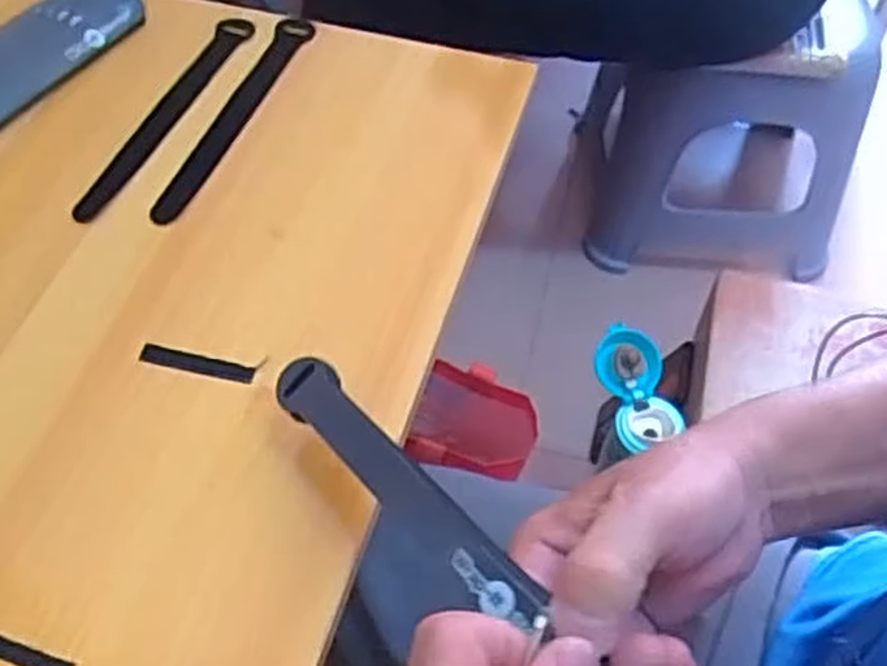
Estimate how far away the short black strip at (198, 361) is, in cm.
46.1
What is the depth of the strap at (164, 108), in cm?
57.4
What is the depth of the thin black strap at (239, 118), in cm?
57.2
